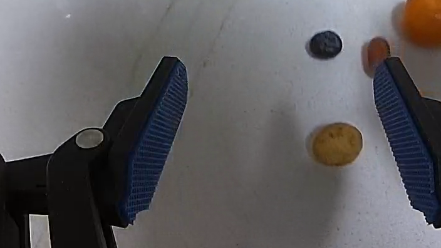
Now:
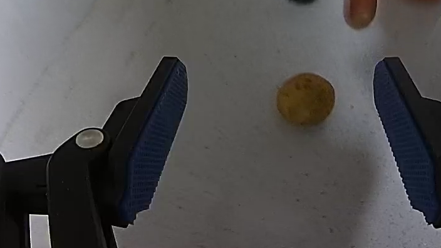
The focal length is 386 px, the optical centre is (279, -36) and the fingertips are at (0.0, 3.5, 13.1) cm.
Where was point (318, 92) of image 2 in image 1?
[349, 138]
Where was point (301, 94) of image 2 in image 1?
[334, 140]
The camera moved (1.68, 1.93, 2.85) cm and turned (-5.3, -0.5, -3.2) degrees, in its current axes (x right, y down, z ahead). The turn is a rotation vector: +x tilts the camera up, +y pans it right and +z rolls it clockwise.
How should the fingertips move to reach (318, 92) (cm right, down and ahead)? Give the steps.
Match in image 1: (349, 138)
Lens distortion: too large to triangulate
Estimated depth ≈ 17.4 cm
Right of the camera ≈ 1.8 cm
Down from the camera ≈ 6.0 cm
Offset = (right, down, depth) − fingertips = (1.8, 6.0, 17.4) − (0.0, 3.5, 13.1) = (1.8, 2.5, 4.3) cm
Would closing now pinch that exact spot? no
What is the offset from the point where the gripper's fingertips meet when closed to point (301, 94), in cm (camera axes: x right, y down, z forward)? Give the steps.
Match in image 1: (334, 140)
Lens distortion: too large to triangulate
Estimated depth ≈ 17.3 cm
Right of the camera ≈ 1.0 cm
Down from the camera ≈ 6.0 cm
Offset = (right, down, depth) − fingertips = (1.0, 6.0, 17.3) − (0.0, 3.5, 13.1) = (1.0, 2.5, 4.2) cm
Would closing now pinch that exact spot? no
